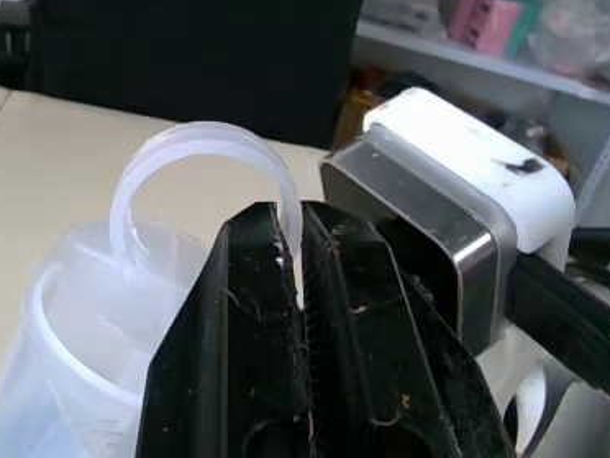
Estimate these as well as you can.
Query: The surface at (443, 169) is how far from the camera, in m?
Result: 0.123 m
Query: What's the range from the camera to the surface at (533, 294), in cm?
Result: 12.1 cm
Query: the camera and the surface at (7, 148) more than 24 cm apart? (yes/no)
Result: yes
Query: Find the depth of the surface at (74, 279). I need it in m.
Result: 0.106 m
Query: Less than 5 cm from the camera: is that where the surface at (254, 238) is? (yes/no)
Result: no
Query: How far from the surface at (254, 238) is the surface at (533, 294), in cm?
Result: 6.1 cm
